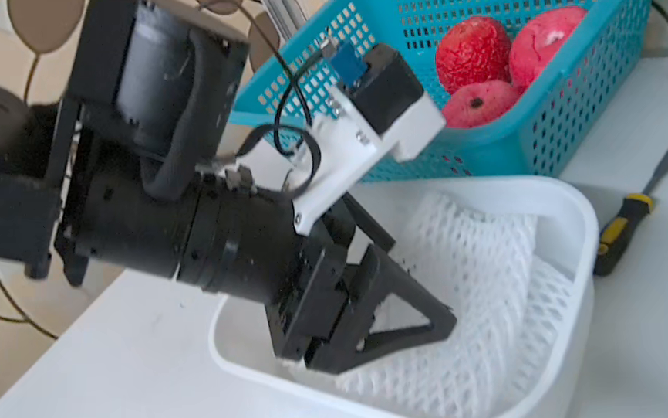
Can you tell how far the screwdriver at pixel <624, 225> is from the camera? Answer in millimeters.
328
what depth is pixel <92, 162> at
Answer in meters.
0.221
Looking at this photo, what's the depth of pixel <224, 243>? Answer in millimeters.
243
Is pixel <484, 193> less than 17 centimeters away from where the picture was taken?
Nope.
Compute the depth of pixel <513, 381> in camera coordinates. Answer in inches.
11.3
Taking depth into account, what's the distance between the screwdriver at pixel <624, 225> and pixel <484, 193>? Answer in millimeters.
84
